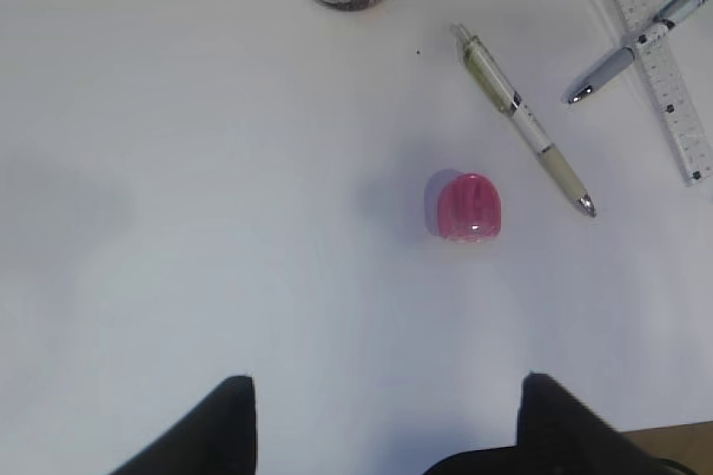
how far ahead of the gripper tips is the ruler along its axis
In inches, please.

~12 in

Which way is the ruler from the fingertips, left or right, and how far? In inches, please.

right 8 in

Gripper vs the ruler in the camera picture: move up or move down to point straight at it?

up

